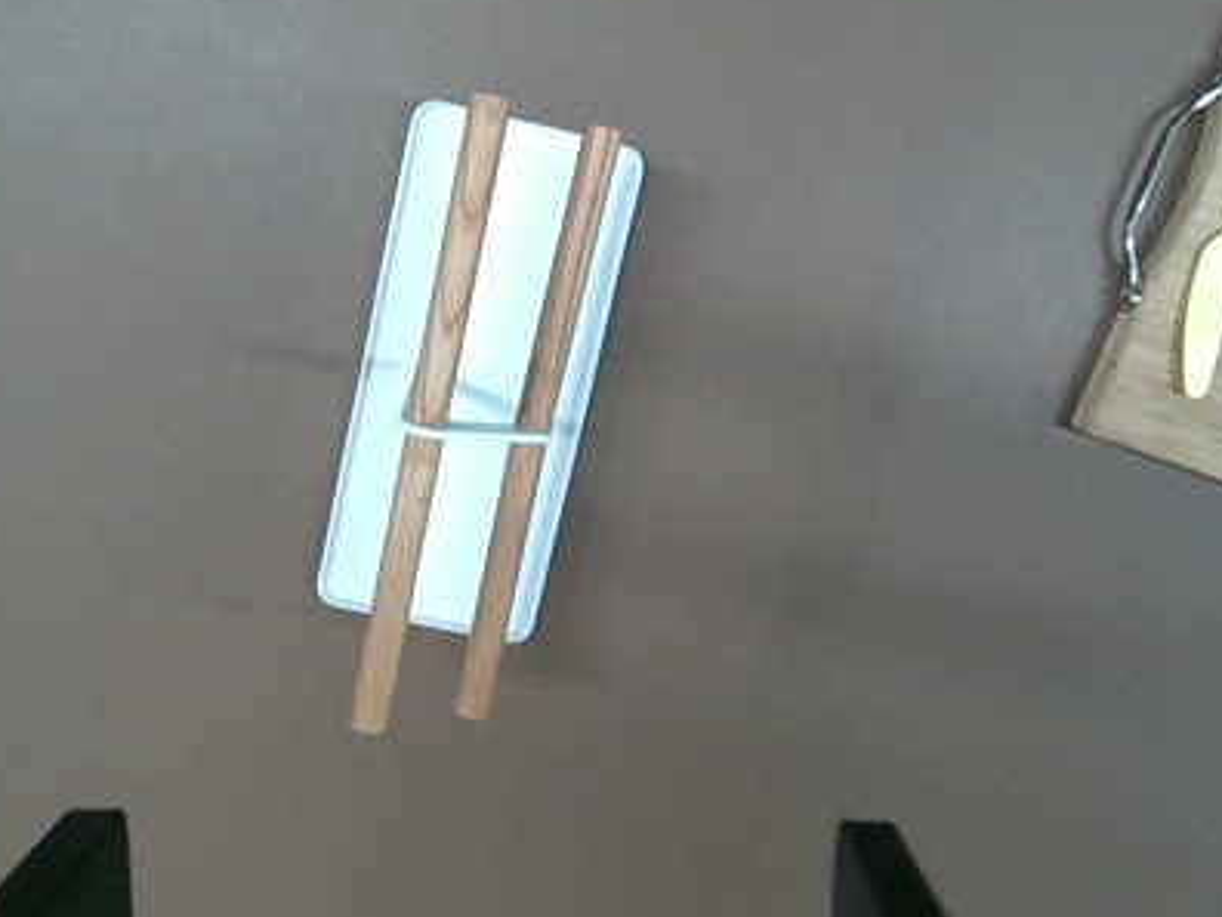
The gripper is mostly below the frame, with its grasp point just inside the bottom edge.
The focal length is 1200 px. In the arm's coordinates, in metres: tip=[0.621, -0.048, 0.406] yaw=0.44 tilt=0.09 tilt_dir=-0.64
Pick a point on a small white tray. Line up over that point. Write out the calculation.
Small white tray: pixel (492, 381)
Going straight down, the gripper lands at: (500, 436)
Offset right in the image ~ -0.003 m
Offset up in the image ~ 0.021 m
Image right, in the arm's axes = (cos(yaw), sin(yaw)) = (cos(0.44), sin(0.44)) = (0.905, 0.426)
Image up, in the arm's axes = (-sin(yaw), cos(yaw)) = (-0.426, 0.905)
Move = offset right * image right + offset up * image up = -0.003 * (0.905, 0.426) + 0.021 * (-0.426, 0.905) = (-0.012, 0.018) m
Target = tip + move = (0.621, -0.048) + (-0.012, 0.018) = (0.609, -0.030) m
Length of the move = sqrt((-0.012)**2 + 0.018**2) = 0.022 m
Lined up to begin with (within 0.02 m)? 0.022 >= 0.02, so no
